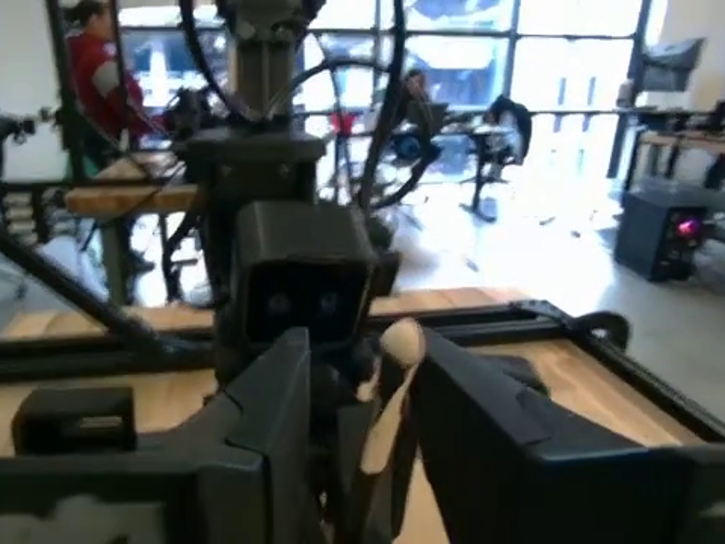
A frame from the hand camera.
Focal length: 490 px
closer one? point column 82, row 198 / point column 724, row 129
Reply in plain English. Point column 82, row 198 is nearer the lens.
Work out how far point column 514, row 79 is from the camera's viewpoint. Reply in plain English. Somewhere near 4.71 m.
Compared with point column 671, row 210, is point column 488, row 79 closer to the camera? nope
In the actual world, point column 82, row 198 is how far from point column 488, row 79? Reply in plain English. Straight line: 4.21 m.
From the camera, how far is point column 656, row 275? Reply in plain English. Its depth is about 3.16 m.
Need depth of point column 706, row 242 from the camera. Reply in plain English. It's about 3.34 m away.
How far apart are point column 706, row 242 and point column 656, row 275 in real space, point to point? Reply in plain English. 0.49 m or so.
